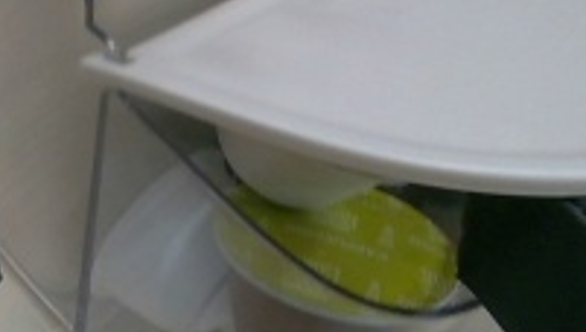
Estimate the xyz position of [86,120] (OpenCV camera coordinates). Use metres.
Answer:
(-0.042, -0.009, 0.123)

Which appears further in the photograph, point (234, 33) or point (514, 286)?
point (234, 33)

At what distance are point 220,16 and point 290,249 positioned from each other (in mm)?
53

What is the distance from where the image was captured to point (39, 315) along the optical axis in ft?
0.652

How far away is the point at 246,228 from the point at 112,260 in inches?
1.66

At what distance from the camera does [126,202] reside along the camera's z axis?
0.150 metres

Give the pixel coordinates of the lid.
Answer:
[482,30]

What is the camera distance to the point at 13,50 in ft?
0.418

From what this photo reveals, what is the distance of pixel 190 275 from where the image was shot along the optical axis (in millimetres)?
159

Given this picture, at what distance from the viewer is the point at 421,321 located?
12.8cm

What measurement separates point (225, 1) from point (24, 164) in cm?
7.0

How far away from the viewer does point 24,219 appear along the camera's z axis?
0.563 feet

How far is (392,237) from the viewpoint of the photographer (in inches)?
5.80

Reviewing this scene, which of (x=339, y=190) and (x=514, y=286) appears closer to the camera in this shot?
(x=514, y=286)

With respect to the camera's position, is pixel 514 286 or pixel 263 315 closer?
pixel 514 286

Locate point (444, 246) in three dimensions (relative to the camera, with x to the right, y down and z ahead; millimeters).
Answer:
(32, 17, 150)

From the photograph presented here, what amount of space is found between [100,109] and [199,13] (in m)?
0.027

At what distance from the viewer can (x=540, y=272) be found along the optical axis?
3.43 inches
